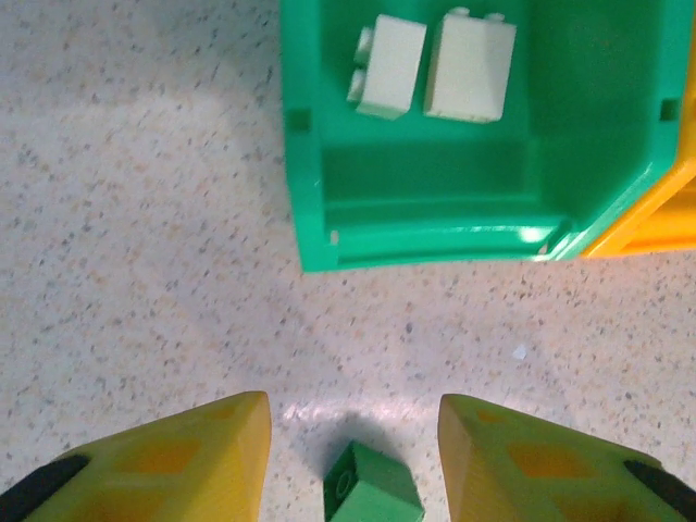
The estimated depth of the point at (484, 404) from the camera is 8.4 cm.
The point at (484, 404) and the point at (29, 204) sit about 21.0 cm from each other.
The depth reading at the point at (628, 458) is 6.3 cm.
